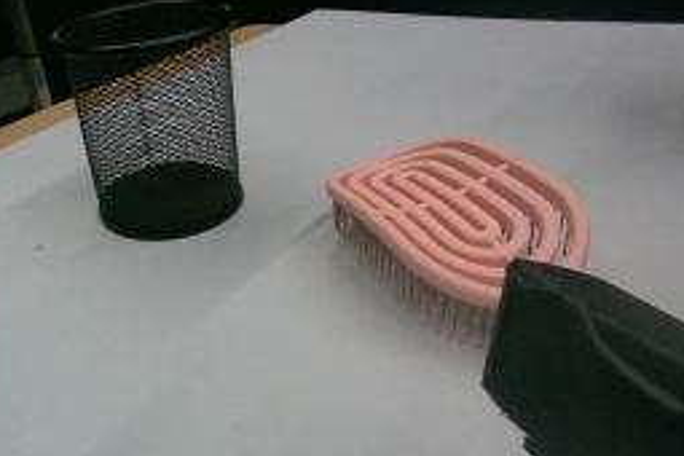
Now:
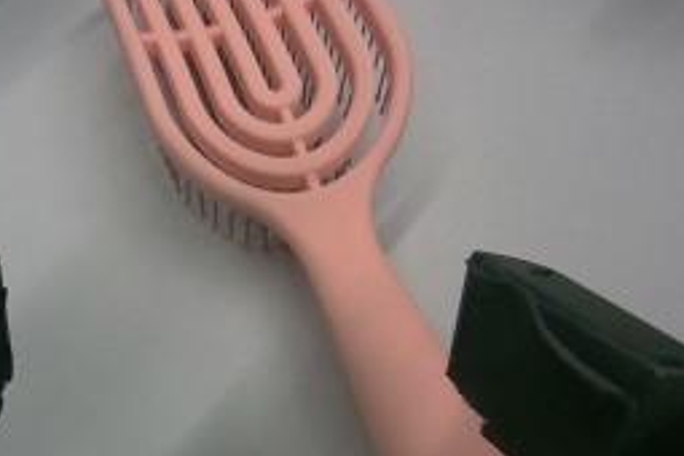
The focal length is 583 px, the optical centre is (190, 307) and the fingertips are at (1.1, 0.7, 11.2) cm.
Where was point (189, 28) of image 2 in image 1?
[406, 206]
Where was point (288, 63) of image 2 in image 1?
[485, 216]
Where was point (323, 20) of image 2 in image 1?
[498, 192]
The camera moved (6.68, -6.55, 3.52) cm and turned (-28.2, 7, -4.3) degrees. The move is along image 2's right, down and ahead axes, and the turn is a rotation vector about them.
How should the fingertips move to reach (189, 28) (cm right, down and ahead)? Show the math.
Match in image 1: (406, 206)
Lens distortion: small
Without the rotation = (406, 206) rotated by (28.2, -7, 4.3) degrees = (387, -116)
Disparity in x = 387 − 189 = 198 px
Pixels from centre = 387 − 190 = 197 px
Depth = (focal length × move right − pixels from centre × move ahead) ÷ disparity = (583 × 6.68 − 197 × 3.52) ÷ 198 = (3894.44 − 693.44) ÷ 198 = 3201 ÷ 198 = 16.2 cm
Right of the camera = (x − centre x) × depth ÷ focal length = (189 − 190) × 16.2 ÷ 583 = 0.0 cm
Down from the camera = (y − centre y) × depth ÷ focal length = (28 − 307) × 16.2 ÷ 583 = -7.8 cm
From the fingertips = (right, down, depth) − fingertips = (0.0, -7.8, 16.2) − (1.1, 0.7, 11.2) = (-1.1, -8.5, 5.0) cm
Would the fingertips close on that exact spot? no
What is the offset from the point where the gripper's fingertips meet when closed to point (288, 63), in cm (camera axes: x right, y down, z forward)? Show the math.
Match in image 1: (485, 216)
Lens distortion: small
Without the rotation = (485, 216) rotated by (28.2, -7, 4.3) degrees = (470, -89)
Disparity in x = 470 − 288 = 182 px
Pixels from centre = 470 − 190 = 280 px
Depth = (focal length × move right − pixels from centre × move ahead) ÷ disparity = (583 × 6.68 − 280 × 3.52) ÷ 182 = (3894.44 − 985.6) ÷ 182 = 2908.84 ÷ 182 = 16.0 cm
Right of the camera = (x − centre x) × depth ÷ focal length = (288 − 190) × 16.0 ÷ 583 = 2.7 cm
Down from the camera = (y − centre y) × depth ÷ focal length = (63 − 307) × 16.0 ÷ 583 = -6.7 cm
From the fingertips = (right, down, depth) − fingertips = (2.7, -6.7, 16.0) − (1.1, 0.7, 11.2) = (1.6, -7.4, 4.8) cm
Would the fingertips close on that exact spot? no
